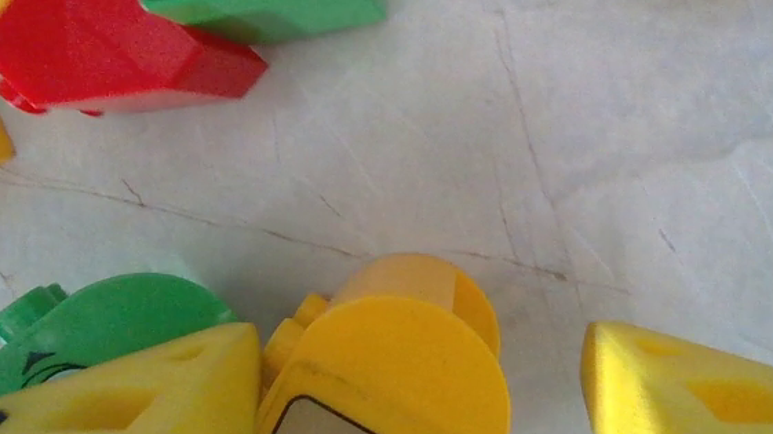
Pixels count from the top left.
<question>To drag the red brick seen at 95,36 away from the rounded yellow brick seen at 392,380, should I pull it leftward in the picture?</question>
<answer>yes</answer>
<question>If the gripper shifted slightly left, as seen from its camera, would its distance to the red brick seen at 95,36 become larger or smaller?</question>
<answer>smaller</answer>
